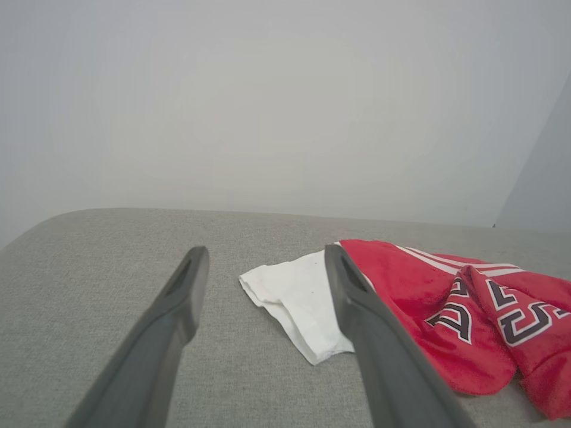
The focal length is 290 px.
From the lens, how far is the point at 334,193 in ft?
2.209

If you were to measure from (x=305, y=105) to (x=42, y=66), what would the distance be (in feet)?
1.509

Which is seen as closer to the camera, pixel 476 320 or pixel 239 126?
pixel 476 320

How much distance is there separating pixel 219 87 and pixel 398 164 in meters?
0.423

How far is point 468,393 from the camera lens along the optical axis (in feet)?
0.711

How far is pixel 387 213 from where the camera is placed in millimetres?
726

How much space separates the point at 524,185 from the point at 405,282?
2.328 feet

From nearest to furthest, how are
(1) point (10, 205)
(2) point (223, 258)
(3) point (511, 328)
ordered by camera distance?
(3) point (511, 328) → (2) point (223, 258) → (1) point (10, 205)

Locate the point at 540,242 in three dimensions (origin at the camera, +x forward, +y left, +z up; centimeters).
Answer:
(41.0, -35.5, -4.0)

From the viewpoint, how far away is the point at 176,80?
494mm

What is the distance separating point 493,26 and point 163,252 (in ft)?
2.338

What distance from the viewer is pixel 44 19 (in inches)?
16.24

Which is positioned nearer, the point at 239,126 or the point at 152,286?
the point at 152,286

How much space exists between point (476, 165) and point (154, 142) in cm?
72.7

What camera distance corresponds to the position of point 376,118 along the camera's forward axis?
0.600m

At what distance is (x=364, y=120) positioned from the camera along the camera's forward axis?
1.961 ft

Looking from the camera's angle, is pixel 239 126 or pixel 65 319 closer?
pixel 65 319

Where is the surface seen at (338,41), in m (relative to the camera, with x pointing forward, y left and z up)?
(0.512, -0.095, 0.309)

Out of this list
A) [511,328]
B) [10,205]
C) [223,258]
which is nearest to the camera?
[511,328]

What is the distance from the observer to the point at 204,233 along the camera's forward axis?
37.5 cm

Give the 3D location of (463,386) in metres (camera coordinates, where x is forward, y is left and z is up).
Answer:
(0.217, -0.130, -0.127)

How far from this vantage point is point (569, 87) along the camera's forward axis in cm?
64.7
